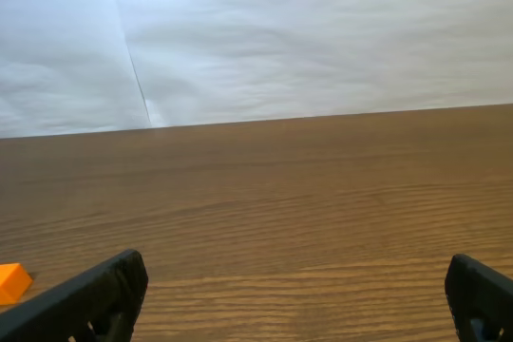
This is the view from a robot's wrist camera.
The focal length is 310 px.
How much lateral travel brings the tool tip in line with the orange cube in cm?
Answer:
27.1 centimetres to the left
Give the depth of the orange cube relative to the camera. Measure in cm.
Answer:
28.6 centimetres
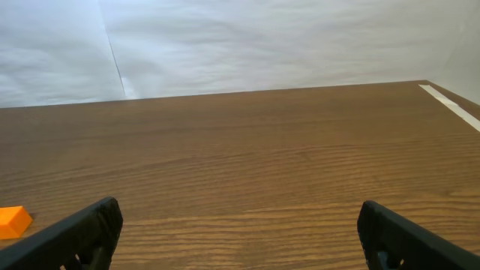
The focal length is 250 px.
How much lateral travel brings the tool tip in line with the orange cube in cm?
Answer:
27.0 centimetres to the left
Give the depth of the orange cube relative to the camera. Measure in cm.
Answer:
28.5 centimetres
